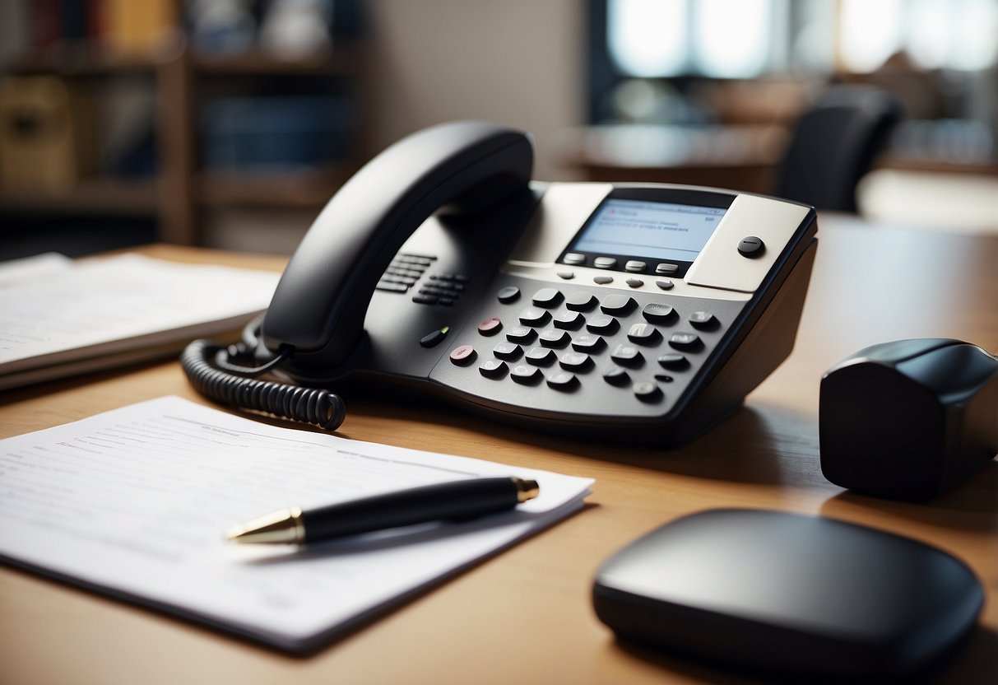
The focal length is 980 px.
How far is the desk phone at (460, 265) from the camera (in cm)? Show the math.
Edges: (189, 344), (755, 388)
Real span parallel to the image plane ≈ 33.2 cm
Span in pixels = sqrt((755 - 189)^2 + (388 - 344)^2) = 568 px
Depth = focal length * real span / span in pixels = 980 * 33.2 / 568 = 57.3 cm
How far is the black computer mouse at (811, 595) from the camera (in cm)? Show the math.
Edges: (600, 568), (978, 620)
Real span parallel to the image plane ≈ 11.9 cm
Span in pixels = sqrt((978 - 600)^2 + (620 - 568)^2) = 382 px
Depth = focal length * real span / span in pixels = 980 * 11.9 / 382 = 30.5 cm
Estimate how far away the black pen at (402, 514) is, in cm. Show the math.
Edges: (226, 536), (539, 488)
Real span parallel to the image plane ≈ 12.1 cm
Span in pixels = sqrt((539 - 226)^2 + (536 - 488)^2) = 317 px
Depth = focal length * real span / span in pixels = 980 * 12.1 / 317 = 37.4 cm
